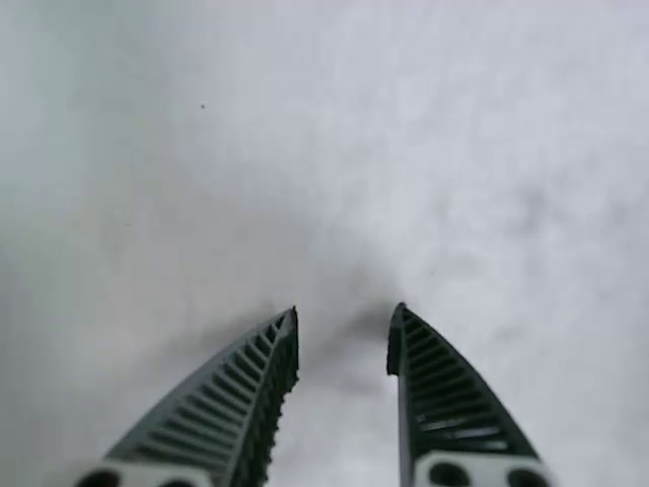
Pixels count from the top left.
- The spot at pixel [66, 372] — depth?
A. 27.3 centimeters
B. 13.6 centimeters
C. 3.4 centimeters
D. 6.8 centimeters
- B
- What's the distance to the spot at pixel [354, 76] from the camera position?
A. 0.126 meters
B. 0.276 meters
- A
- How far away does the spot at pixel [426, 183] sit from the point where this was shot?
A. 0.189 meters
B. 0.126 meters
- B
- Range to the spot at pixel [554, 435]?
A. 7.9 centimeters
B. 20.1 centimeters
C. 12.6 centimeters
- C
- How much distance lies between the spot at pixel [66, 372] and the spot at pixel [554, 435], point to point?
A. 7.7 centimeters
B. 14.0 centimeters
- B
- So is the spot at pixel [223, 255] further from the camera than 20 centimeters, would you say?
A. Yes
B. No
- B
